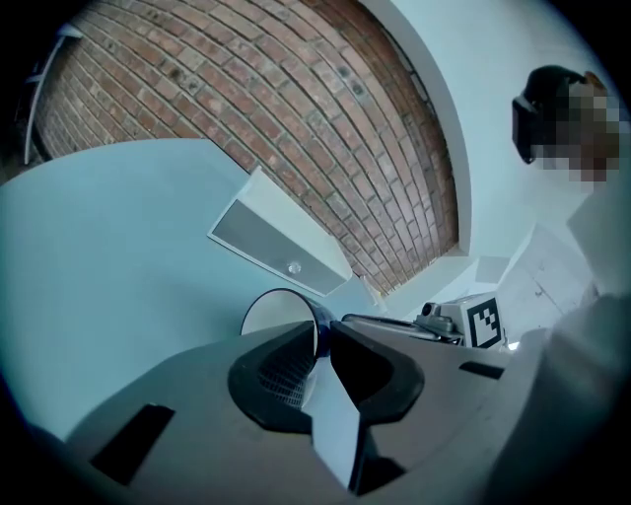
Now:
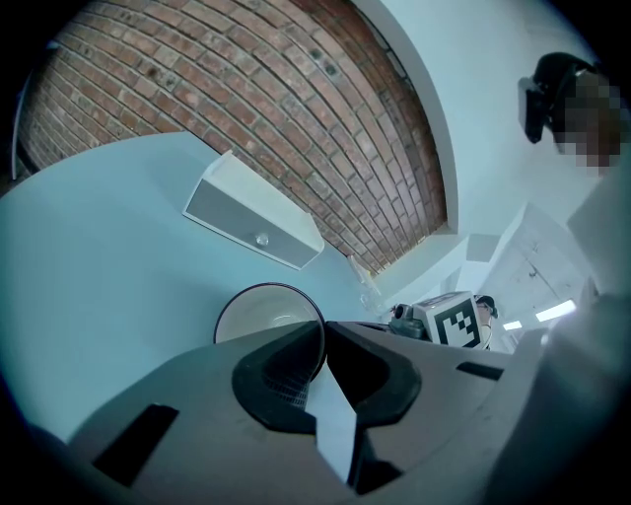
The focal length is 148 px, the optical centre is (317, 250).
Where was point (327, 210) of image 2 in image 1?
[345, 230]
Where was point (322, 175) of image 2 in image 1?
[343, 195]
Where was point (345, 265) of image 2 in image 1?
[360, 286]
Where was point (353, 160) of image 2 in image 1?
[374, 182]
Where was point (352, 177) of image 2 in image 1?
[371, 198]
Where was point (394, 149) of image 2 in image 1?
[414, 172]
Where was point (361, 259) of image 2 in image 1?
[373, 280]
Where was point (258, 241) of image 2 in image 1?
[290, 269]
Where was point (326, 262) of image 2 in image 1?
[344, 285]
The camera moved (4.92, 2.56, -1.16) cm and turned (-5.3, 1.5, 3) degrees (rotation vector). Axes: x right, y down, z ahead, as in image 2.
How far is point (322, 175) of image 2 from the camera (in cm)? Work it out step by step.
Match in image 1: (343, 195)
Lens distortion: small
With the camera's turn undone = (343, 195) rotated by (5.3, -1.5, -3) degrees = (337, 178)
Disparity in x = 337 - 322 = 15 px
Pixels from centre = 337 - 317 = 20 px
Depth = (focal length * move right - pixels from centre * move ahead) / disparity = (148 * 4.92 - 20 * (-1.16)) / 15 = (728.16 - (-23.2)) / 15 = 751.36 / 15 = 50.1 cm
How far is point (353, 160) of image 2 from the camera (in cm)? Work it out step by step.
Match in image 1: (374, 182)
Lens distortion: too large to triangulate
Depth ~ 49.4 cm
